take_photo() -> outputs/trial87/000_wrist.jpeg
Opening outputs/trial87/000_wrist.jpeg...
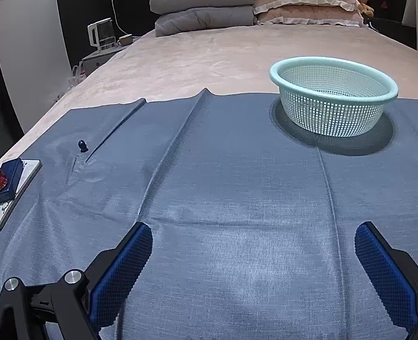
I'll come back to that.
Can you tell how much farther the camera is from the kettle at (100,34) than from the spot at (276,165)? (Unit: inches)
47.7
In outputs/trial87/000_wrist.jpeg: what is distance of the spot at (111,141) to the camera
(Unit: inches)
16.4
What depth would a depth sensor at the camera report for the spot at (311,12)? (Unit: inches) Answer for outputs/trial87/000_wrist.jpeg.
47.5
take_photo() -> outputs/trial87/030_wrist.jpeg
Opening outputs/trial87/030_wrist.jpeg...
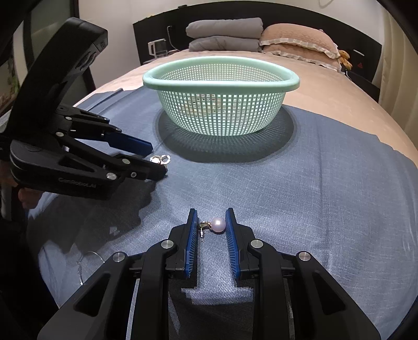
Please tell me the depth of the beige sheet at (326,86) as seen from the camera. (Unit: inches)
14.7
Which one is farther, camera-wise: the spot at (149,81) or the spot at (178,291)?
spot at (149,81)
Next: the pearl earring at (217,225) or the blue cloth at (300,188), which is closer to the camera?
pearl earring
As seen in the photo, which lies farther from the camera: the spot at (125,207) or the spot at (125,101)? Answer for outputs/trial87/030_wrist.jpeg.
spot at (125,101)
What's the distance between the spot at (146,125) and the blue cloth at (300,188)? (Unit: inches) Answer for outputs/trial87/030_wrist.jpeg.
8.9
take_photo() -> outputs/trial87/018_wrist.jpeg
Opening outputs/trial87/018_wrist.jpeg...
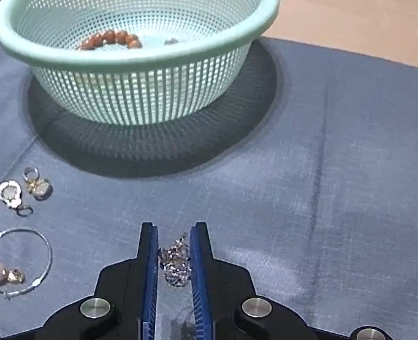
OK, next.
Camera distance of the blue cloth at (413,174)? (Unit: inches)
9.1
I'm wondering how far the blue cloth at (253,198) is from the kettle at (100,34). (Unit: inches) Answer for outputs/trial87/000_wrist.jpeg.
71.0
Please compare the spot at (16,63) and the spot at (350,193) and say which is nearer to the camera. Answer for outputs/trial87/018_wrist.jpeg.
spot at (350,193)
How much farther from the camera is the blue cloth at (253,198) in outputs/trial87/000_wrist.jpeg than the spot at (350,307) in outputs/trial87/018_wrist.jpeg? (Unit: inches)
3.6
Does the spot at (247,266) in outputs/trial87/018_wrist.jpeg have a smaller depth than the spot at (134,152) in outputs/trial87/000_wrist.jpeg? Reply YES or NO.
YES.
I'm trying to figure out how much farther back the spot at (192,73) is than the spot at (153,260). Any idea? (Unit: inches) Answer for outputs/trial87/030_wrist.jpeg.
7.5
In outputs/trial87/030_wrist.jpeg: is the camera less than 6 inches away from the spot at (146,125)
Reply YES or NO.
NO.
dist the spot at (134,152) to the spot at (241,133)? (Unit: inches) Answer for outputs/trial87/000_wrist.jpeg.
6.5
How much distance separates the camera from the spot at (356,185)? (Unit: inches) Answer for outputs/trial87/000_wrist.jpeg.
10.1
